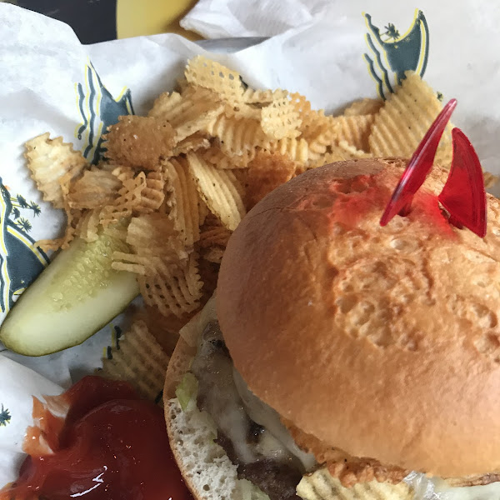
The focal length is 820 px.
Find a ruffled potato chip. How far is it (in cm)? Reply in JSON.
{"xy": [408, 122], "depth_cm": 40.7}
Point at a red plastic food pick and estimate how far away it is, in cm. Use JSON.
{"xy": [418, 166], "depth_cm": 25.0}
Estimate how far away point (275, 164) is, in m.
0.380
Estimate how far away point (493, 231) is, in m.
0.277
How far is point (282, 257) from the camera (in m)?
0.276
